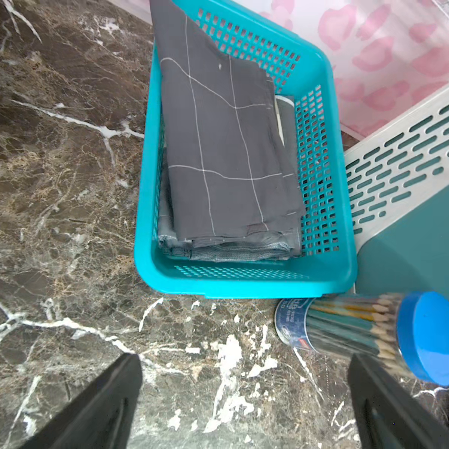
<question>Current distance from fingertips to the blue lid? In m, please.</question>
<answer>Distance is 0.18 metres.</answer>
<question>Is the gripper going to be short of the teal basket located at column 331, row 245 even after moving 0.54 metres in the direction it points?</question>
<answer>No</answer>
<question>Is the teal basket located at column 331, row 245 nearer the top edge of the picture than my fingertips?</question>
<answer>Yes.</answer>
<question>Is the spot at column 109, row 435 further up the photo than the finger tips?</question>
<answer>No.</answer>
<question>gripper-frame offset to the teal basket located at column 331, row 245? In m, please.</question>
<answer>You'd move 0.11 metres to the right, 0.09 metres down and 0.22 metres forward.</answer>
